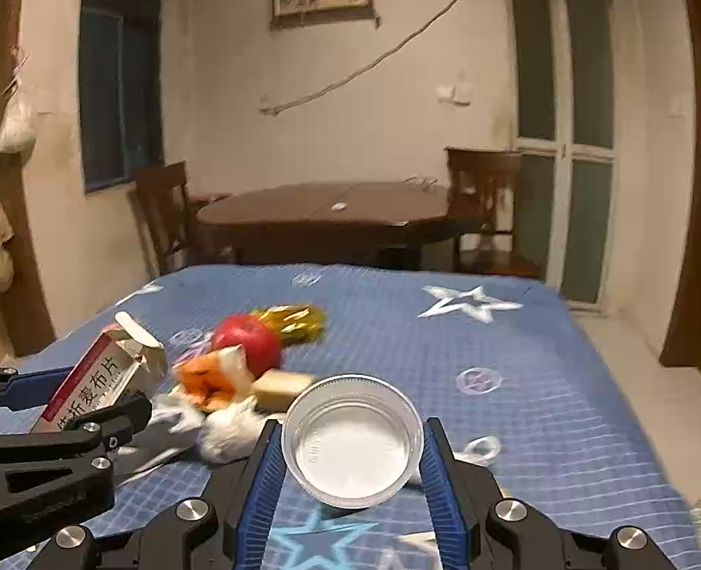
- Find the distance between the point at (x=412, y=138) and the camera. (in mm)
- Approximately 2225 mm.
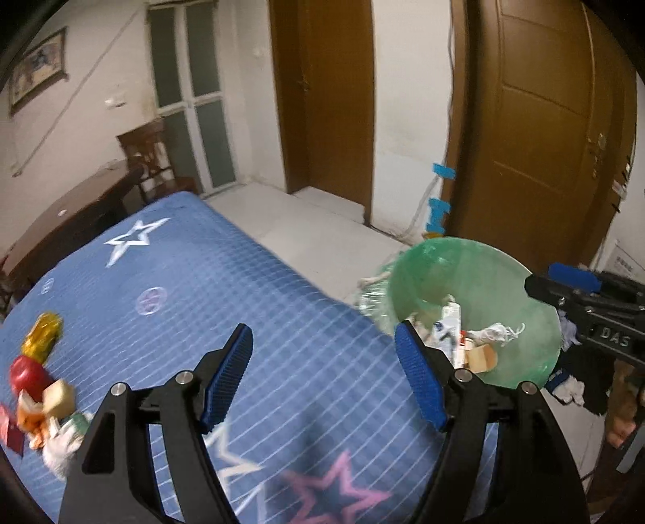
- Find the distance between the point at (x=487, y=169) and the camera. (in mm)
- Approximately 1071 mm.
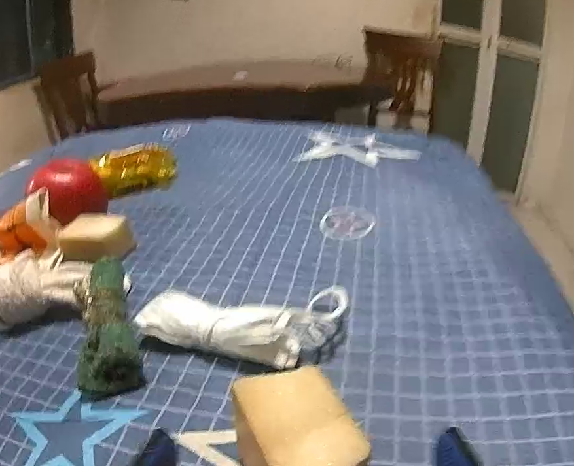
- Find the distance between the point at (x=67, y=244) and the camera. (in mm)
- Approximately 262 mm.
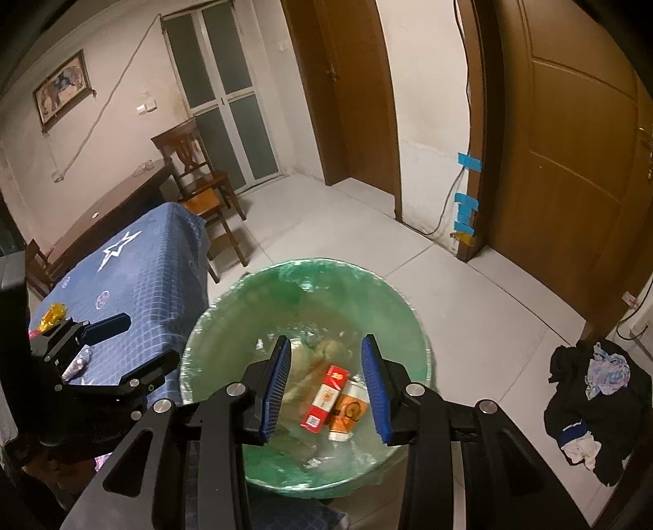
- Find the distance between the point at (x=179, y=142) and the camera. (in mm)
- Approximately 1633 mm.
